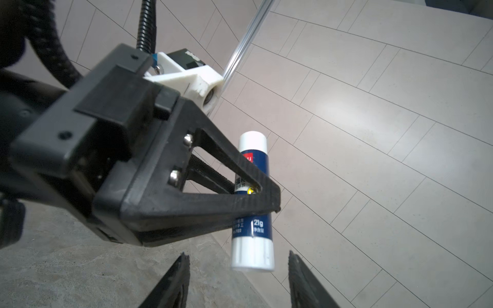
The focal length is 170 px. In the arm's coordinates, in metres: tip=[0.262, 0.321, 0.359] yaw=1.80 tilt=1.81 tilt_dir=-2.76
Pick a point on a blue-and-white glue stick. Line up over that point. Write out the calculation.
Blue-and-white glue stick: at (252, 245)
Spot straight below the gripper: (235, 265)
Offset right in the image: about 0.004 m
Offset up in the image: about 0.002 m
Image right, in the arm's axes = (cos(yaw), sin(yaw)) = (cos(1.80), sin(1.80)) = (-0.227, 0.974)
Image up, in the arm's axes = (-sin(yaw), cos(yaw)) = (-0.974, -0.227)
Move = offset right * image right + offset up * image up = 0.004 * (-0.227, 0.974) + 0.002 * (-0.974, -0.227) = (-0.003, 0.003) m
New position = tip + move = (0.262, 0.321) + (-0.003, 0.003) = (0.259, 0.324) m
Distance to move = sqrt((-0.003)^2 + 0.003^2) = 0.004 m
Lined up before the move (within 0.02 m)? 0.004 < 0.02, so yes
